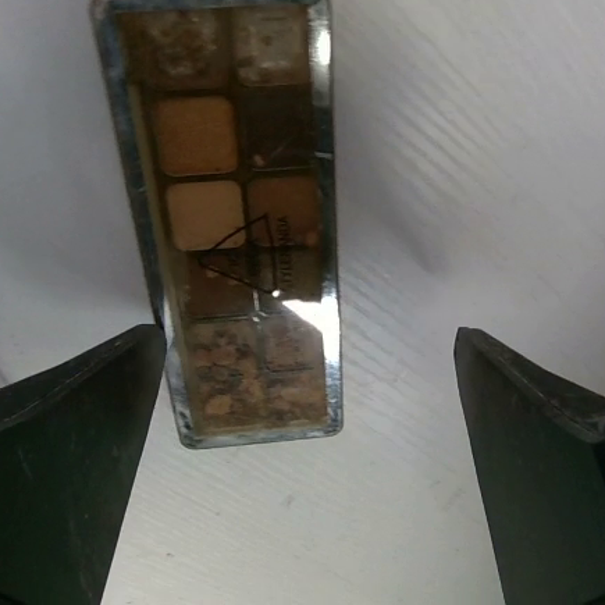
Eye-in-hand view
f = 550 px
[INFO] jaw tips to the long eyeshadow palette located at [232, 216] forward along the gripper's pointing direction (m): 0.021
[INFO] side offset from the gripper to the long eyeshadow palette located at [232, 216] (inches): left 0.8
